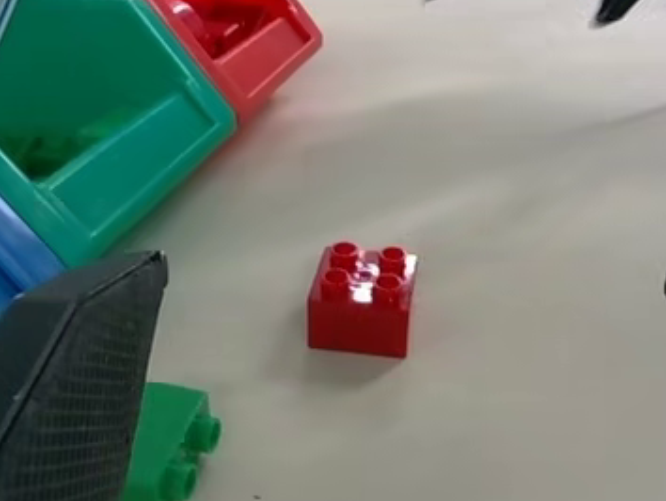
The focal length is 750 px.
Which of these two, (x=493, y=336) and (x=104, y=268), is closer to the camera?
(x=104, y=268)

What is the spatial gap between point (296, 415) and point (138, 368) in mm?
120

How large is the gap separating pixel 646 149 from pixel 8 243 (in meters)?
0.28

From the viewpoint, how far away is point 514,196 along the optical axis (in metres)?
0.31

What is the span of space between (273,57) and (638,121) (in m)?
0.19

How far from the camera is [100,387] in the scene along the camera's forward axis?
7.8 cm

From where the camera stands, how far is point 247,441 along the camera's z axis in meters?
0.20

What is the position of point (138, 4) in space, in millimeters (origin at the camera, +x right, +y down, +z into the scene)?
(-76, -95, 288)

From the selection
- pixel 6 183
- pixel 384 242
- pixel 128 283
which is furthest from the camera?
pixel 384 242

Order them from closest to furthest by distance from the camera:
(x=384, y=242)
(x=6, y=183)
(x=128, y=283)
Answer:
(x=128, y=283) → (x=6, y=183) → (x=384, y=242)

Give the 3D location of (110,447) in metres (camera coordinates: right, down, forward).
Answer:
(-0.024, 0.021, 0.081)

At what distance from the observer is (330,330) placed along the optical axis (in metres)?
0.22

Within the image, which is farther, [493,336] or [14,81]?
[14,81]

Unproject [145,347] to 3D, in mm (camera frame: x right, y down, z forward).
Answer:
(-23, 12, 94)

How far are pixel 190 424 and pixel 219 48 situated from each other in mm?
209

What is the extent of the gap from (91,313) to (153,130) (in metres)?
0.20

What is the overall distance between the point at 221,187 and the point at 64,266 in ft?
0.37

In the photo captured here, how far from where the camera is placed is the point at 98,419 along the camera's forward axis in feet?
0.25

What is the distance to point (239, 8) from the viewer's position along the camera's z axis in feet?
1.32

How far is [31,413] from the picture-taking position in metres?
0.06

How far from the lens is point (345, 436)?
200 mm

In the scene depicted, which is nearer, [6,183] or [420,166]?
[6,183]

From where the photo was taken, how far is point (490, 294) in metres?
0.25
